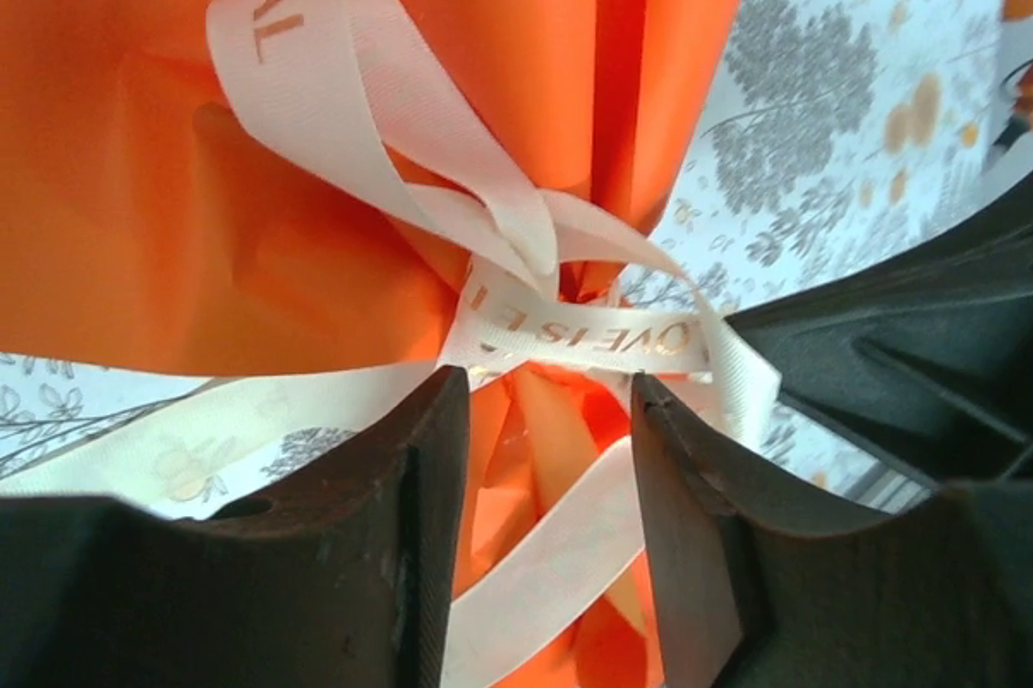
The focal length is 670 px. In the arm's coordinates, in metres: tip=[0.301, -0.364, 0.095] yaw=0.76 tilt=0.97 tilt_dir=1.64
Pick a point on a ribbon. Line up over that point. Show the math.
Ribbon: at (567, 335)
Spot straight below the gripper: (498, 365)
Error right in the image ≈ 0.012 m
Error up in the image ≈ 0.007 m
Image right, in the arm's axes = (cos(yaw), sin(yaw)) = (cos(0.76), sin(0.76)) = (0.725, 0.689)
Image up, in the arm's axes = (-sin(yaw), cos(yaw)) = (-0.689, 0.725)
Move = error right * image right + error up * image up = 0.012 * (0.725, 0.689) + 0.007 * (-0.689, 0.725) = (0.004, 0.013) m
Target = tip + move = (0.301, -0.364) + (0.004, 0.013) = (0.305, -0.351) m
Distance to move = sqrt(0.004^2 + 0.013^2) = 0.014 m
Lined up before moving (within 0.02 m)? 0.014 < 0.02, so yes
